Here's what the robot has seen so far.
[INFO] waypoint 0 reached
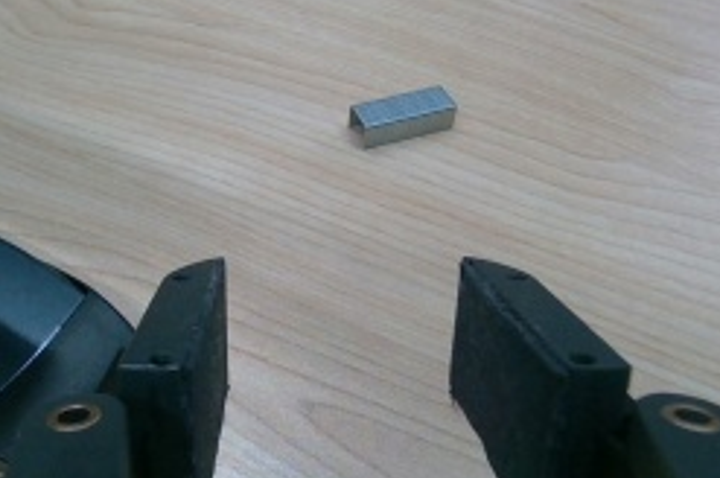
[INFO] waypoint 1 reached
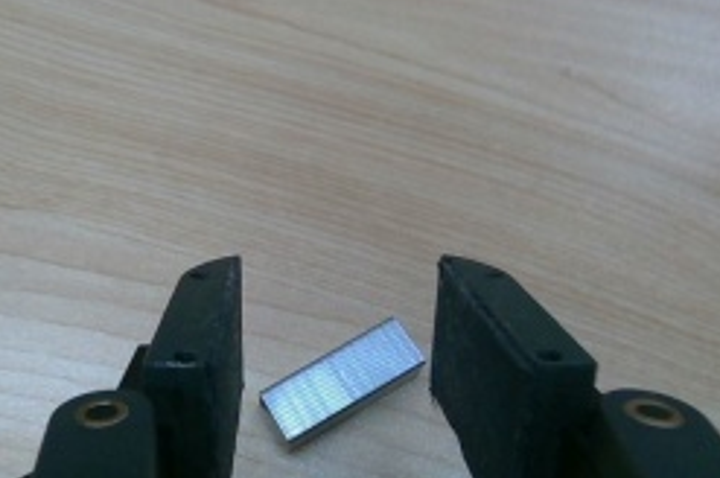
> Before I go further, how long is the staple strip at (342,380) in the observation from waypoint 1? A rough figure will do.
3 cm.
